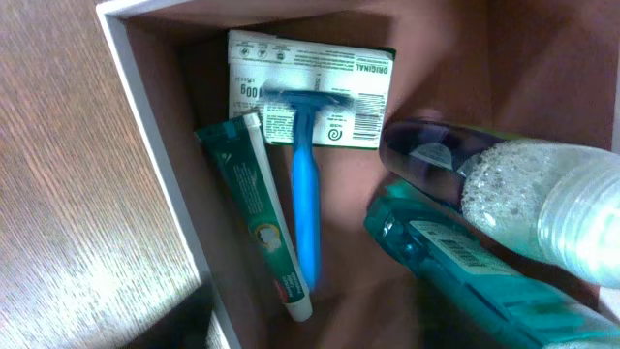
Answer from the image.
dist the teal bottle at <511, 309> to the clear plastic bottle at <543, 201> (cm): 3.8
